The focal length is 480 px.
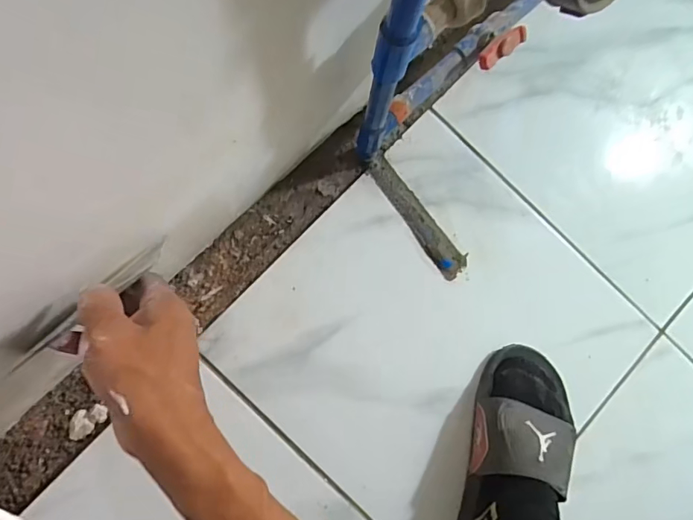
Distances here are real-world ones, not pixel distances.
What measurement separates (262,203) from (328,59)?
0.754 feet

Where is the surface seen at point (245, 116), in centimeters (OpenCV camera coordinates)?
(-7.0, -10.0, 33.1)

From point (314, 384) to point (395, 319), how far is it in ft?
0.387

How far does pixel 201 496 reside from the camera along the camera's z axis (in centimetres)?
25.9

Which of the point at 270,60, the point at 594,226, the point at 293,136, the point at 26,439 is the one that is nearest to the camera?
the point at 270,60

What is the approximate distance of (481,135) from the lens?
582 millimetres

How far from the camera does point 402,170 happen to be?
1.853 ft

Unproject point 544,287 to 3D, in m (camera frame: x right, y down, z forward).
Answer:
(0.231, 0.032, 0.556)

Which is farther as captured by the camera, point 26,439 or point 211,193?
point 26,439

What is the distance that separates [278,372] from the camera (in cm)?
53.4

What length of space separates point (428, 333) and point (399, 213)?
144 millimetres

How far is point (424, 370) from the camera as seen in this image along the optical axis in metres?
0.547

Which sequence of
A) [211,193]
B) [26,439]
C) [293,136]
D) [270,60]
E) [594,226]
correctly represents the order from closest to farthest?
[270,60], [211,193], [293,136], [26,439], [594,226]

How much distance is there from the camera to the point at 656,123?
0.585m

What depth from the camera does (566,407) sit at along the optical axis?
0.526 meters

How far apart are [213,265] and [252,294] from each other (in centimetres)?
5.9

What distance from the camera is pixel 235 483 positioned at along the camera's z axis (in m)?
0.263

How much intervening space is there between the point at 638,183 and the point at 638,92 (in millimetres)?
121

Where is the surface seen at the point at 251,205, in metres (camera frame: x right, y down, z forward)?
(-0.111, -0.063, 0.558)

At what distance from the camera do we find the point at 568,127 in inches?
22.85

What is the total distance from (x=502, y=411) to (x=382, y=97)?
0.334m

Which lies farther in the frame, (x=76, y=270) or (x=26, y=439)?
(x=26, y=439)

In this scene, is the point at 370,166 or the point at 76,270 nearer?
the point at 76,270
